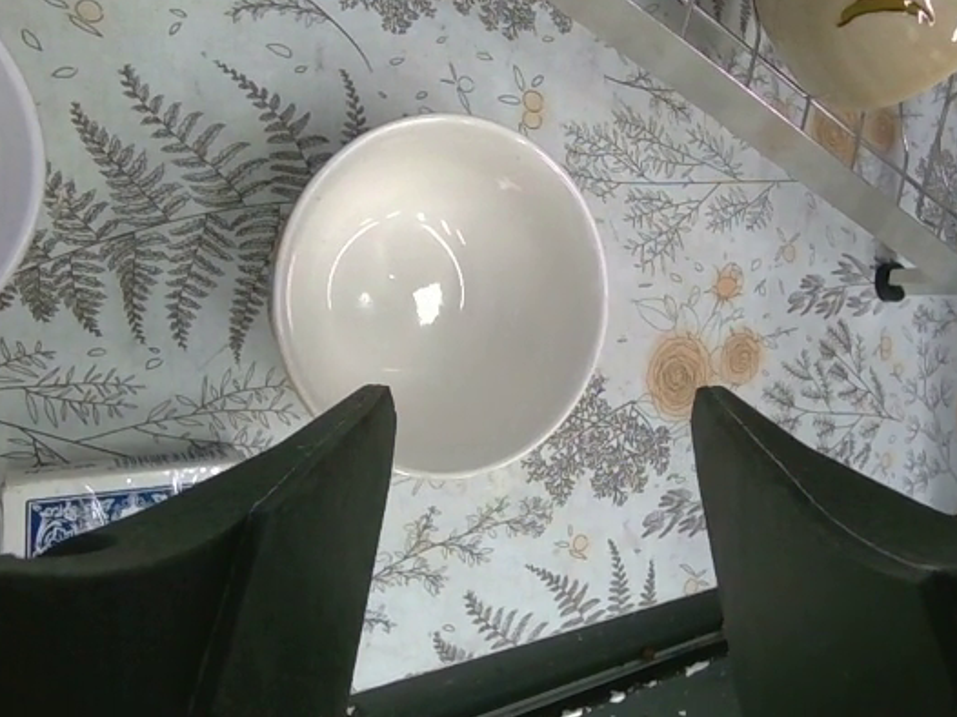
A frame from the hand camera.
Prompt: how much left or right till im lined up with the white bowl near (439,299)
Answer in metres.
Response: left: 0.045 meters

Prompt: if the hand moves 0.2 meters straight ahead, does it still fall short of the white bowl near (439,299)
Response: no

